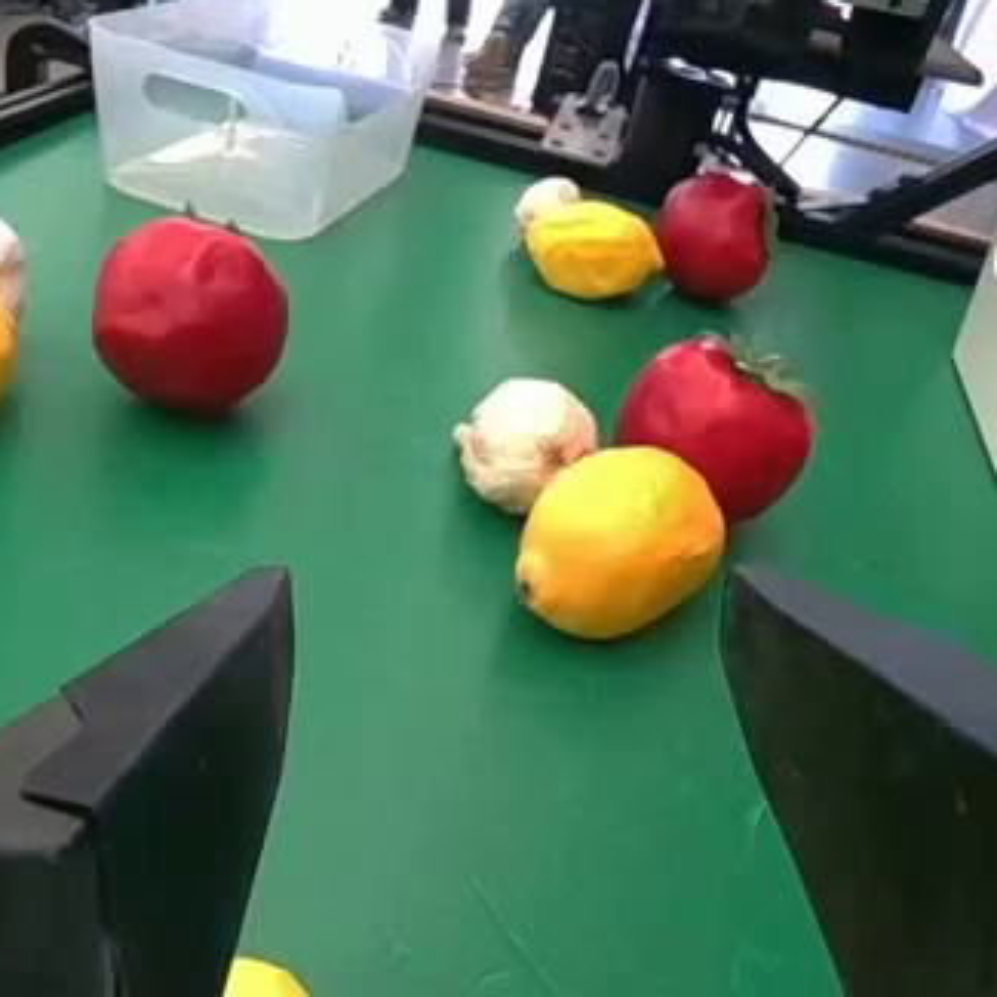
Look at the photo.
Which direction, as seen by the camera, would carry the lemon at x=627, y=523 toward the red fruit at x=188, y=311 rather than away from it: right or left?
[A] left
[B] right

A

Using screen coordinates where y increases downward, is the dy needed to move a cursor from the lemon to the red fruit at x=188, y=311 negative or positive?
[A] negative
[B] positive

A

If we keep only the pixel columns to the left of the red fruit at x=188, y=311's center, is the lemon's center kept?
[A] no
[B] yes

A

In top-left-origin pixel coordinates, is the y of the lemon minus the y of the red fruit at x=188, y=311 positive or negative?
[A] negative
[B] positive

B

